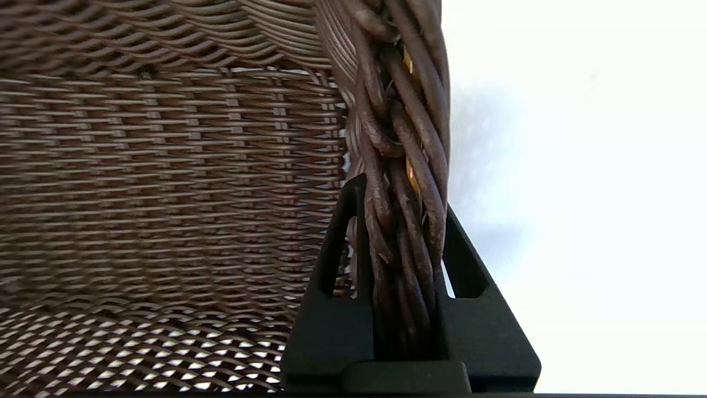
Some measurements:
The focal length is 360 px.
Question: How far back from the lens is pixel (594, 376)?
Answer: about 22.4 centimetres

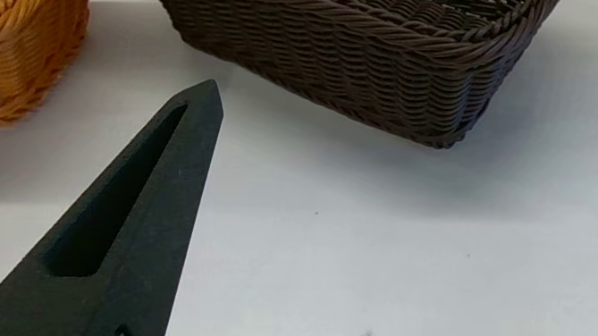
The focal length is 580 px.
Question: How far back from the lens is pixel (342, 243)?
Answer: about 30.2 centimetres

